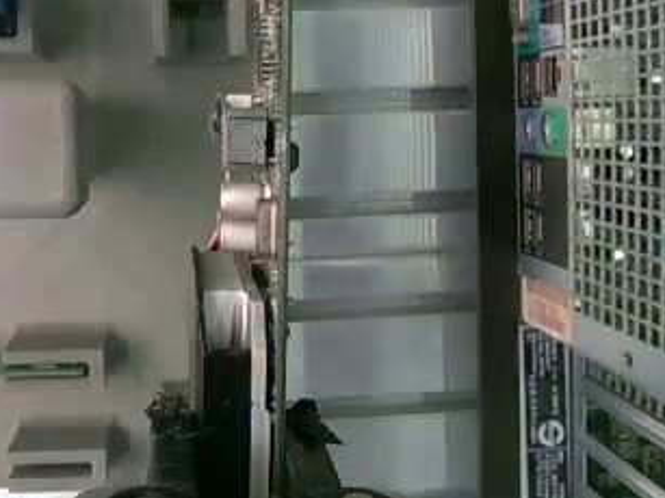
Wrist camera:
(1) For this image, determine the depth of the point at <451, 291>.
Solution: 34.7 cm
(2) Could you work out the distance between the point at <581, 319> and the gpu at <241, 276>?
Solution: 17.6 cm
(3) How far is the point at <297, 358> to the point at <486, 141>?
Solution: 10.9 cm
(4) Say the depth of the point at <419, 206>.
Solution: 34.0 cm
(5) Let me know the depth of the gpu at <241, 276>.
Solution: 14.4 cm
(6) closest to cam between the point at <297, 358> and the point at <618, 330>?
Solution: the point at <618, 330>
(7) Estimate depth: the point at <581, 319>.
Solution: 29.1 cm
